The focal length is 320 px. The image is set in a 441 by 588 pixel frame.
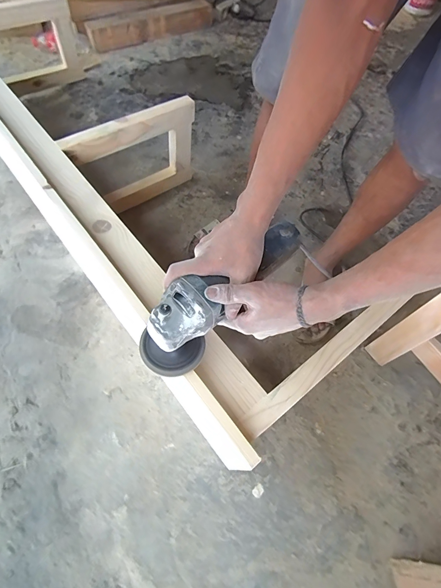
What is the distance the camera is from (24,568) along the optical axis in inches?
25.47

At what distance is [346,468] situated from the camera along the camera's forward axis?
69.9 centimetres

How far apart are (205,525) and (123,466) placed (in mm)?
203

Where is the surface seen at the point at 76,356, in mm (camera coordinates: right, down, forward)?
(-351, 151, 771)

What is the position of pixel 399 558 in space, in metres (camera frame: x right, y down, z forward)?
(0.350, 0.518, 0.619)

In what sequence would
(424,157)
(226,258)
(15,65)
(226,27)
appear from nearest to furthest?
(226,258)
(424,157)
(15,65)
(226,27)

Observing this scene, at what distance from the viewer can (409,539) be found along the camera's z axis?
63.8 cm

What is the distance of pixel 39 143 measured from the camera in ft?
2.363

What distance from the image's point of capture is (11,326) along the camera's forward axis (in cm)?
80.4

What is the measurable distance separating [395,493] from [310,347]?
0.348 metres

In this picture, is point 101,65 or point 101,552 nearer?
point 101,552

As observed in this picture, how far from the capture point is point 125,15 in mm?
1409

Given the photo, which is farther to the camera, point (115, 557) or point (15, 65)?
point (15, 65)

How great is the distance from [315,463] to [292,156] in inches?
25.35

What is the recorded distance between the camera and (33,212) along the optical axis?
0.969 m

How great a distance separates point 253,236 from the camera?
1.274ft

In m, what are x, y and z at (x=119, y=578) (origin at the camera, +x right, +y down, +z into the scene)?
(-0.194, 0.549, 0.609)

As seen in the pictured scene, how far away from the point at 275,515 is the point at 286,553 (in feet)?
0.210

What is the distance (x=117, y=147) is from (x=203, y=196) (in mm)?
312

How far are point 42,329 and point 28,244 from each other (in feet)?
0.906

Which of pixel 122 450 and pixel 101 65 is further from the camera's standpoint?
pixel 101 65

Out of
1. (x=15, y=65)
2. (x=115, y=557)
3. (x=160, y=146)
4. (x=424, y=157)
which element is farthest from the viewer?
(x=15, y=65)

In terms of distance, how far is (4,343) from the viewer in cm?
79.5
